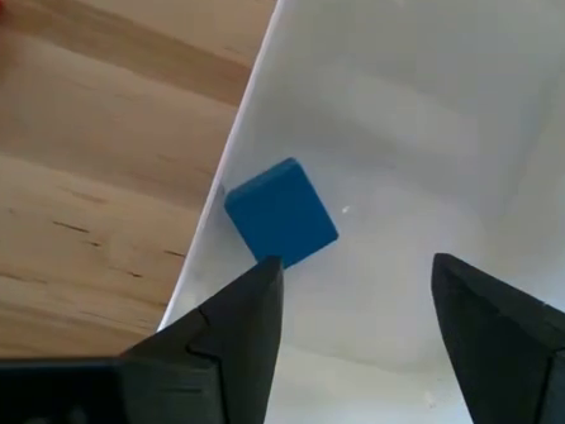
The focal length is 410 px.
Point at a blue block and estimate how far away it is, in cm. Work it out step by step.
Position in the image: (274, 206)
Opposite edges: (244, 238), (317, 196)
Size in pixels = sqrt((317 - 244)^2 + (238 - 196)^2) = 84 px
True size ≈ 3.0 cm
Distance from the camera = focal length * true size / size in pixels = 410 * 3.0 / 84 = 14.6 cm
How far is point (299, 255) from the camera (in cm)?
14.7
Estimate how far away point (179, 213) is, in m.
0.170
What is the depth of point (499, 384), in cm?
7.3
